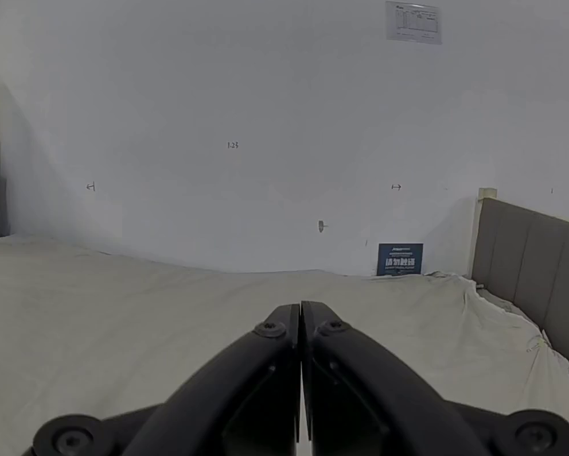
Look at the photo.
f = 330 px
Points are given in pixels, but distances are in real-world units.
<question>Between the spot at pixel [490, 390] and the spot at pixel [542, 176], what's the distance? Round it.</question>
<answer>Approximately 1.03 meters</answer>
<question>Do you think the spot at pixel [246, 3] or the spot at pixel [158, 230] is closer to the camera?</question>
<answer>The spot at pixel [246, 3]</answer>
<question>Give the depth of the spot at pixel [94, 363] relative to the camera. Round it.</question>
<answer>Approximately 0.58 meters</answer>
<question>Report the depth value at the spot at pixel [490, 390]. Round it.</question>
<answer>Approximately 0.50 meters</answer>
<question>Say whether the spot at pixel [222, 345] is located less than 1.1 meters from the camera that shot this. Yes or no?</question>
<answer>Yes</answer>
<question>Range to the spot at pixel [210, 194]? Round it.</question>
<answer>Approximately 1.20 meters</answer>
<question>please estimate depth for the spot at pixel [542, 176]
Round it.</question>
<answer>Approximately 1.07 meters</answer>
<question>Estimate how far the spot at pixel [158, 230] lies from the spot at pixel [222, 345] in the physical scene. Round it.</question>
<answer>Approximately 0.69 meters</answer>
